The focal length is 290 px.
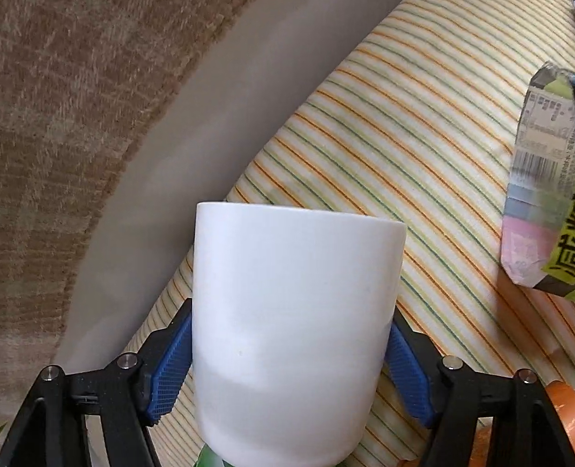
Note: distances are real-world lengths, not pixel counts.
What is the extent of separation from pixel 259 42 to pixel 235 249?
11.8 cm

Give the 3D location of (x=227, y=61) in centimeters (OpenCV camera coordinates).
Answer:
(-3.0, -8.7, 12.4)

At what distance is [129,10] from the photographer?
0.073 meters

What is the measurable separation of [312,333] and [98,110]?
0.121m

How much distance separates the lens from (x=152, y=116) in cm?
12.0

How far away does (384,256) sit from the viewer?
7.5 centimetres

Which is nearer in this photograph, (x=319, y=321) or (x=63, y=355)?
(x=319, y=321)

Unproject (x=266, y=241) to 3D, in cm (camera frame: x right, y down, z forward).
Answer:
(-0.5, 0.2, 6.7)

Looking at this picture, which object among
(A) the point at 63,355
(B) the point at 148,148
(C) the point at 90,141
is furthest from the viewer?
(A) the point at 63,355

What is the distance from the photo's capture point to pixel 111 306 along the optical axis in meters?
0.185

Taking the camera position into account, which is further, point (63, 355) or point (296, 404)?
point (63, 355)

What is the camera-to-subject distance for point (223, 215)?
72mm

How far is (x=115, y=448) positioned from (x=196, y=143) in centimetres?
14.6

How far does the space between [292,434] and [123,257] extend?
15.1 centimetres

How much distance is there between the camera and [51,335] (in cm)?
15.3

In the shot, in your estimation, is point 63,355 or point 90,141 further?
point 63,355

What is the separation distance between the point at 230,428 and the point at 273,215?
2.79 inches

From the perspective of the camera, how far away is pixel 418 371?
0.070m

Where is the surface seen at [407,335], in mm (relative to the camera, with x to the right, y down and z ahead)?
(40, 34, 86)

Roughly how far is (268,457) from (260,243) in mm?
73

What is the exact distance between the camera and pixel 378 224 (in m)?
0.070

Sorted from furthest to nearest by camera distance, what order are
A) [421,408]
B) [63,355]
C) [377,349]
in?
[63,355]
[377,349]
[421,408]

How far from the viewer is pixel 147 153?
0.435 feet
